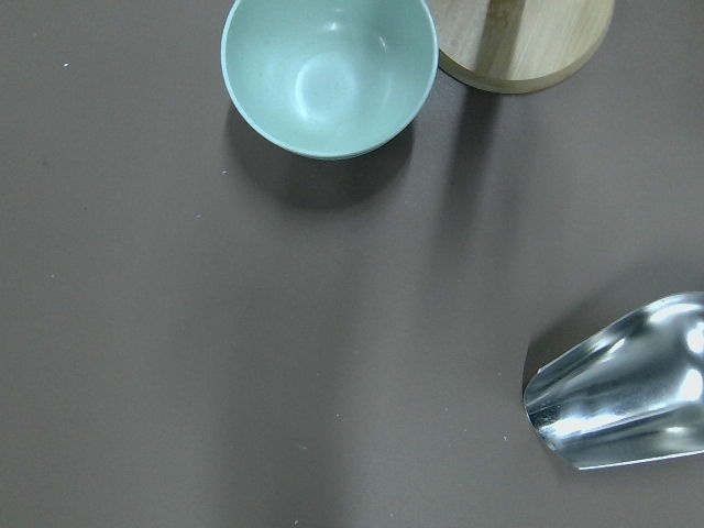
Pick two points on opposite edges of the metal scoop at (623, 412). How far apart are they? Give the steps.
Real size ≈ 9.1 cm
Opposite edges: (610, 325), (631, 463)
Apparent size = √((631 - 610)² + (463 - 325)²) = 140 px
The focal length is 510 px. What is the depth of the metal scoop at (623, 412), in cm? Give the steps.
Depth = focal length × real size / apparent size = 510 × 9.1 / 140 = 33.1 cm
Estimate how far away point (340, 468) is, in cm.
34.6
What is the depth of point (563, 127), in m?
0.36
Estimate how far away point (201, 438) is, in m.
0.35
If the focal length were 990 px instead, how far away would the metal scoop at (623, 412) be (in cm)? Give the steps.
Depth = focal length × real size / apparent size = 990 × 9.1 / 140 = 64.3 cm
